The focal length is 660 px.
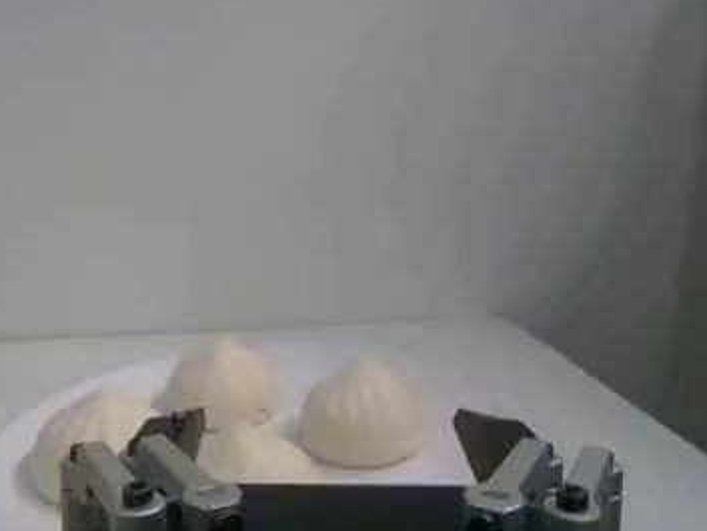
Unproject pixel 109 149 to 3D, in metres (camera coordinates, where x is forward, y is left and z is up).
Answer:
(0.617, 0.237, 0.112)

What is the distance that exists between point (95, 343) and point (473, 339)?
37.8 centimetres

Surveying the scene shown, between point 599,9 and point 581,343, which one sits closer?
point 599,9

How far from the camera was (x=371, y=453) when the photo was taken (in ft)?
1.240

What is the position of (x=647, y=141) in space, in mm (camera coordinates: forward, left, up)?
(698, -301, 128)

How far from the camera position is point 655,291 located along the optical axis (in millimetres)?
742

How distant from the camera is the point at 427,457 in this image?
0.402 meters

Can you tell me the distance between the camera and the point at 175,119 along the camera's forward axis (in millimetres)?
620

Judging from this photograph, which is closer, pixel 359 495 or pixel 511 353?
pixel 359 495

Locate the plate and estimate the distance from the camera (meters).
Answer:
(13, 495), 0.322 meters

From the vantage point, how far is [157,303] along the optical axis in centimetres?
66.0

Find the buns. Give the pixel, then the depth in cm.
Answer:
[359,413], 37.9 cm

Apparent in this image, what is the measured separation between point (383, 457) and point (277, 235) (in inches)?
12.96

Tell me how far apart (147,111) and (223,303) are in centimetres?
20.5

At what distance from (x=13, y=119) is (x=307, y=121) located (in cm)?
28.1

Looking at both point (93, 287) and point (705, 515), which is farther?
point (93, 287)

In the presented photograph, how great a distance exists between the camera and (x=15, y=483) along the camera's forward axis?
33.3 centimetres

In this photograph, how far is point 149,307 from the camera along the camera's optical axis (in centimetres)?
66.0

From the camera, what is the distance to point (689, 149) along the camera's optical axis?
70.7cm
